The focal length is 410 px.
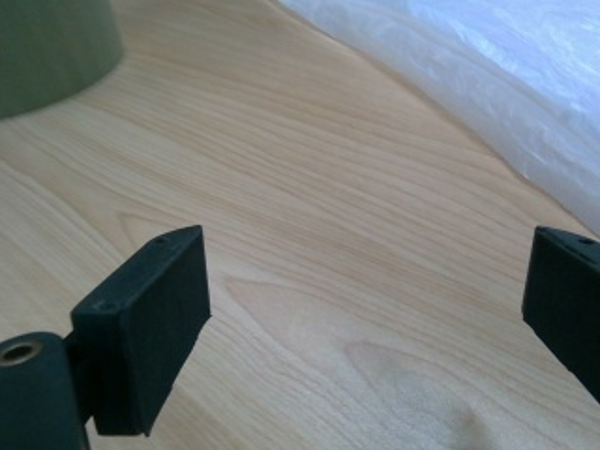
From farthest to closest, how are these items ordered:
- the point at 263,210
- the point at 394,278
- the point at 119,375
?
1. the point at 263,210
2. the point at 394,278
3. the point at 119,375

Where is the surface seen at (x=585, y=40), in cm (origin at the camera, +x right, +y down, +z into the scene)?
(20.2, -13.1, 27.2)

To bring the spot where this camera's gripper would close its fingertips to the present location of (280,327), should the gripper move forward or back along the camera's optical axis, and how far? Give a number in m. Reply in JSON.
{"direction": "forward", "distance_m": 0.035}

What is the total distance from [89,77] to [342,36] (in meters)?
0.191

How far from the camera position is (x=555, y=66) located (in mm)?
252

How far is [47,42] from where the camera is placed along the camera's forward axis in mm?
266

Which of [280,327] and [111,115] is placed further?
[111,115]

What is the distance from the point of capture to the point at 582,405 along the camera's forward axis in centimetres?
11.5

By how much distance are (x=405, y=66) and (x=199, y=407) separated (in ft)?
0.806

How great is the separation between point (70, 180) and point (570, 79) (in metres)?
0.301

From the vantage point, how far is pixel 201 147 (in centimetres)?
23.6

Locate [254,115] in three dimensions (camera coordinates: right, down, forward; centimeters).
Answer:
(-2.8, -6.8, 25.5)

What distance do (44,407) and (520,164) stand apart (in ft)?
0.682

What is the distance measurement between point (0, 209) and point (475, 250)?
8.95 inches

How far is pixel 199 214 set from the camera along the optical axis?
0.195 metres

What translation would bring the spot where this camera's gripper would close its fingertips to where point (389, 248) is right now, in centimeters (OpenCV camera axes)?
(2.0, 0.3, 5.6)

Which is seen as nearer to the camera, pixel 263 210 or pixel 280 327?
pixel 280 327

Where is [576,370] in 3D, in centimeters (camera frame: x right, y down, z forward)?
(5.5, 2.9, 7.7)

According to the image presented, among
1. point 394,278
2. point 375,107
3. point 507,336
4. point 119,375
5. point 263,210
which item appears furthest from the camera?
point 375,107

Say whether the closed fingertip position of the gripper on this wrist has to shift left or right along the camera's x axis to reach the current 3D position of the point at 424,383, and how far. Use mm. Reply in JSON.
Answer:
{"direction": "right", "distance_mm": 23}

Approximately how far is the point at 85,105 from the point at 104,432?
26.9 centimetres

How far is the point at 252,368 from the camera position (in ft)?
0.449

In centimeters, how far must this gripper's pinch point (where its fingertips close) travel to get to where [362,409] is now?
5.1

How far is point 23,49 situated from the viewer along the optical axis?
25.9cm

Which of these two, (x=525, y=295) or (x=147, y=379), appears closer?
(x=147, y=379)

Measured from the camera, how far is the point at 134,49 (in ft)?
1.153

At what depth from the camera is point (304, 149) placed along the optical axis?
224mm
